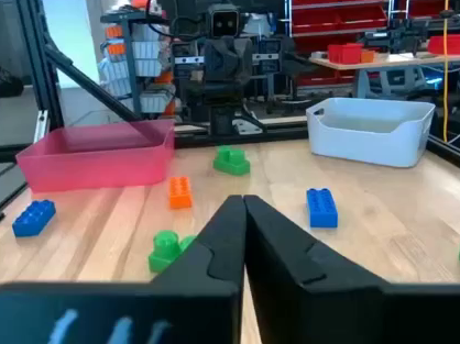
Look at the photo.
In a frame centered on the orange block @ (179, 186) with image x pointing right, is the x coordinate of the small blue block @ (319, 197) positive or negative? positive
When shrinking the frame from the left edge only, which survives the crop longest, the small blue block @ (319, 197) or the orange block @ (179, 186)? the small blue block
